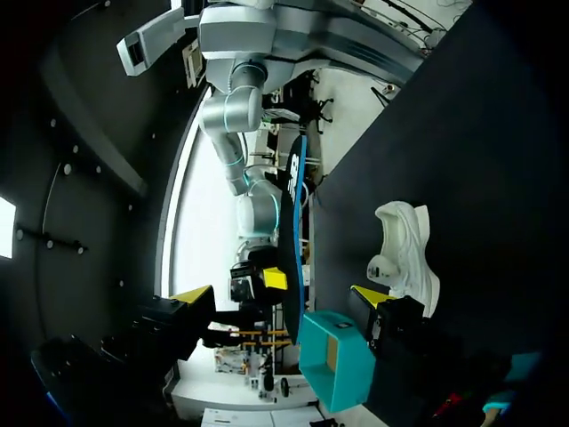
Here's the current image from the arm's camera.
Point [233, 358] lies at roughly 262 cm from the camera.
distance from point [291, 366] to point [385, 113] is roughly 377 cm
From where the picture was taken, point [364, 92] is about 168 cm away.
Given point [385, 113] and point [337, 134], the farther one from the lens is point [337, 134].
The image puts point [167, 123] at a depth of 307 cm.
The range from the camera to point [291, 366] is 267 cm.
Point [132, 257] appears at a camera distance of 238 cm.
